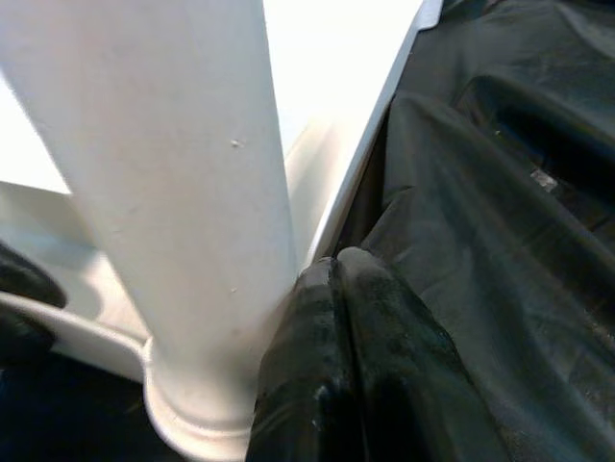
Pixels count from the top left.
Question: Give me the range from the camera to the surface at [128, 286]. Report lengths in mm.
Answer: The depth is 82 millimetres.

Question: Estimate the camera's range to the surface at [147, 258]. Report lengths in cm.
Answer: The camera is 7.3 centimetres from the surface at [147, 258].

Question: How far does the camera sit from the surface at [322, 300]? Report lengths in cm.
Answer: It's 7.2 centimetres away.

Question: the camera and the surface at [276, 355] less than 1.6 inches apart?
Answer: no

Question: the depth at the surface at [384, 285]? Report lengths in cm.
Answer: Depth: 7.1 centimetres.

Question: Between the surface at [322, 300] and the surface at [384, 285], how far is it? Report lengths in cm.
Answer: Approximately 1.2 centimetres.

